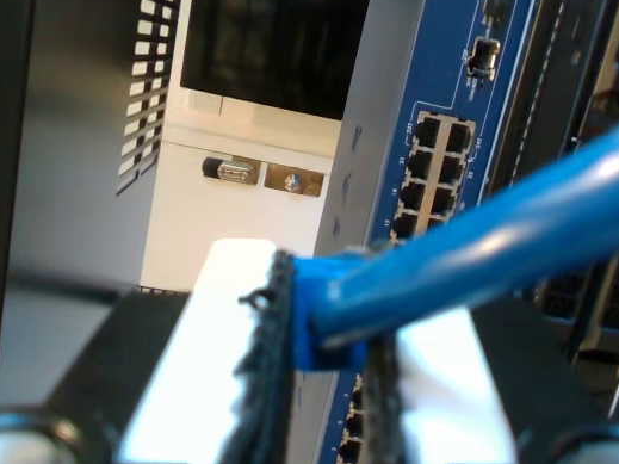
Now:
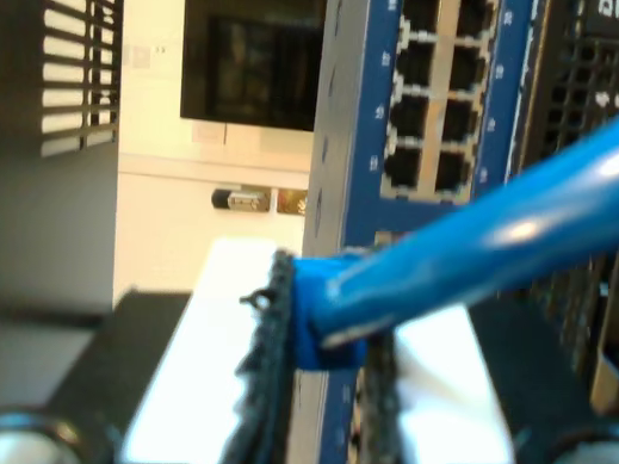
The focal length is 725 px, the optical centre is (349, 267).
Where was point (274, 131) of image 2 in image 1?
[269, 108]
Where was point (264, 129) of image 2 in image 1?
[258, 105]
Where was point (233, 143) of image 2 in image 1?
[227, 114]
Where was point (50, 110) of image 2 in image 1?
[124, 160]
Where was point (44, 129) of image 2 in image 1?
[120, 176]
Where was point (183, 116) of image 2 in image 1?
[183, 85]
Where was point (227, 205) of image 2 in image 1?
[216, 174]
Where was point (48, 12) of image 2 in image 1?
[131, 88]
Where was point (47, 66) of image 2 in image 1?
[126, 128]
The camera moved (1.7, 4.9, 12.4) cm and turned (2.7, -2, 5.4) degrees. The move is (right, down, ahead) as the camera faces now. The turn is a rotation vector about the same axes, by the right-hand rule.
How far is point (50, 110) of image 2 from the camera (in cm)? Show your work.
Same point in image 1: (124, 160)
Lens distortion: small
Without the rotation = (124, 160) rotated by (-2.7, 2, -5.4) degrees = (145, 216)
Disparity in y = 216 - 110 = 106 px
Pixels from centre = 216 - 267 = -51 px
Depth = (focal length * move down - pixels from centre * move ahead) / disparity = (725 * 4.9 - (-51) * 12.4) / 106 = (3552.5 - (-632.4)) / 106 = 4184.9 / 106 = 39.5 cm
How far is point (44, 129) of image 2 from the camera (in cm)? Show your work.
Same point in image 1: (120, 176)
Lens distortion: small
Without the rotation = (120, 176) rotated by (-2.7, 2, -5.4) degrees = (143, 232)
Disparity in y = 232 - 129 = 103 px
Pixels from centre = 232 - 267 = -35 px
Depth = (focal length * move down - pixels from centre * move ahead) / disparity = (725 * 4.9 - (-35) * 12.4) / 103 = (3552.5 - (-434)) / 103 = 3986.5 / 103 = 38.7 cm
